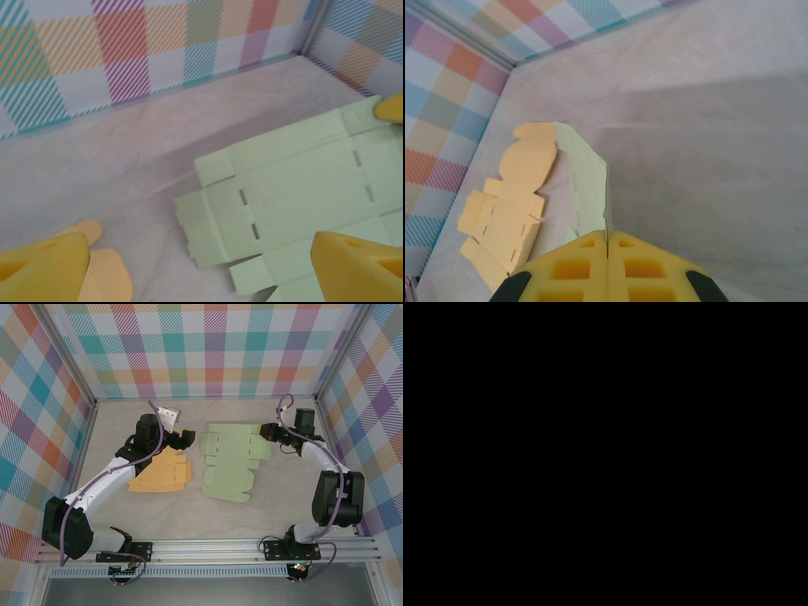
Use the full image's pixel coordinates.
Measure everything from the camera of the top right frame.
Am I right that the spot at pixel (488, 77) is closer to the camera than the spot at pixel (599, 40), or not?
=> no
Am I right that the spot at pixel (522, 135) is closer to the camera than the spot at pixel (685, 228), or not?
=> no
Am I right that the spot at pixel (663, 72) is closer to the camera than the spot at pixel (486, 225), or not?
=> yes
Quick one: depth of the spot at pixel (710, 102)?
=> 11.1 in
